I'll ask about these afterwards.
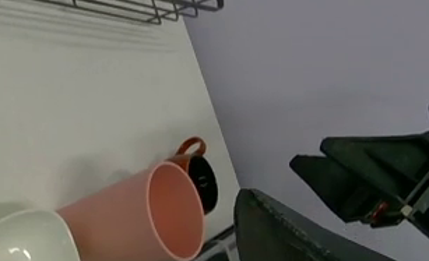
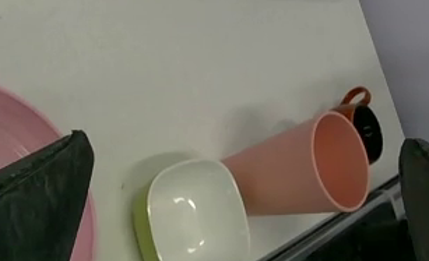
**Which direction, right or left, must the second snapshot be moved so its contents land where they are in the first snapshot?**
Left.

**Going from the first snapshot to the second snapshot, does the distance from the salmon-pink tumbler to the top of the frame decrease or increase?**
Decrease.

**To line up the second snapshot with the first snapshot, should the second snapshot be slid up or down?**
Down.

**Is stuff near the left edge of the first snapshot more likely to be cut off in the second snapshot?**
No.

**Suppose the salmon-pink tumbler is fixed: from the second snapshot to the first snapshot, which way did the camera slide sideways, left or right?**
Right.

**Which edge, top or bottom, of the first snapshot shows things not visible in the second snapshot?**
Top.

